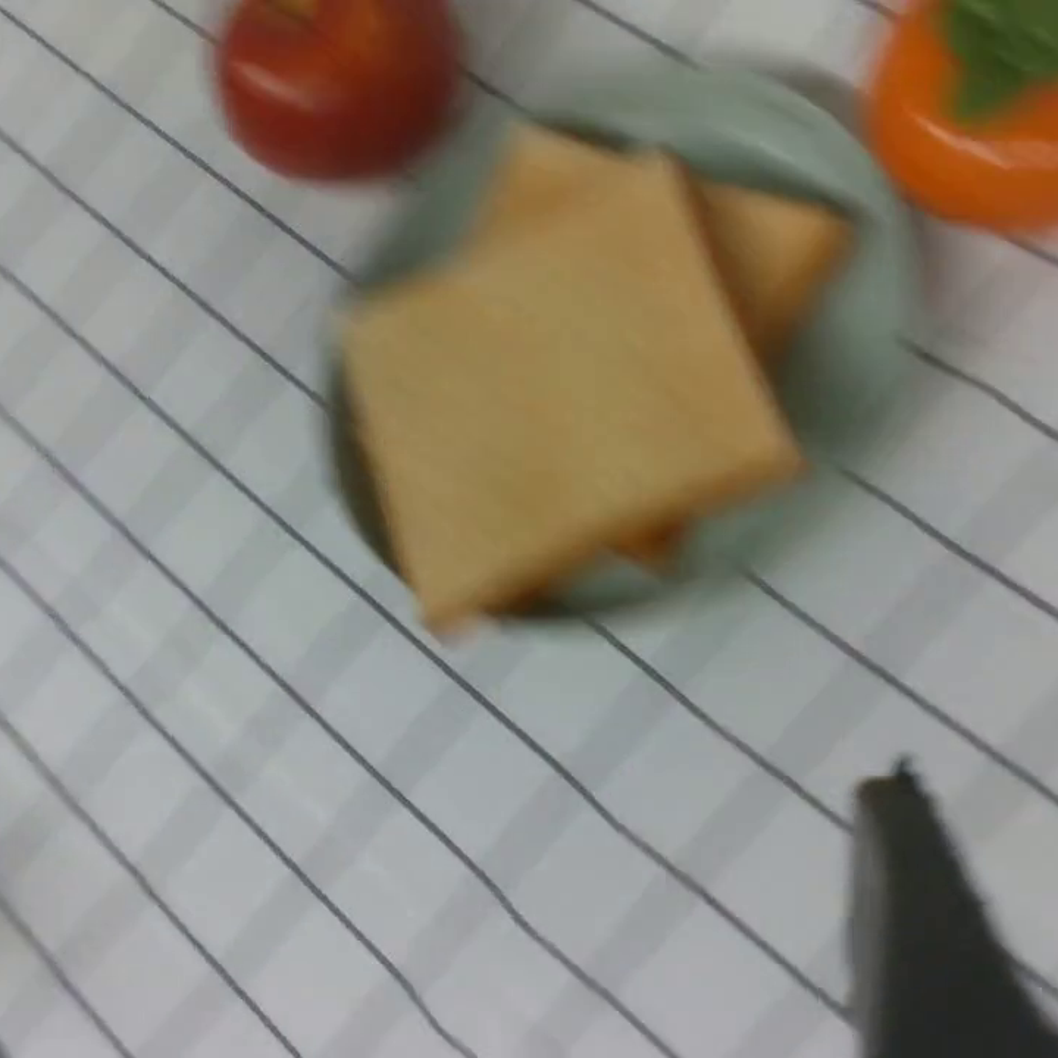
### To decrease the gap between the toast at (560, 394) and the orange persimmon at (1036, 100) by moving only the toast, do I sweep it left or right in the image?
Right.

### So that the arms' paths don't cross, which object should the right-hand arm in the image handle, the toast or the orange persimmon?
The orange persimmon.

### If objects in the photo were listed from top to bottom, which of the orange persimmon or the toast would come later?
The toast.

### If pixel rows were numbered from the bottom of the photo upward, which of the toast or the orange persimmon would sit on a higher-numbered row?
The orange persimmon.

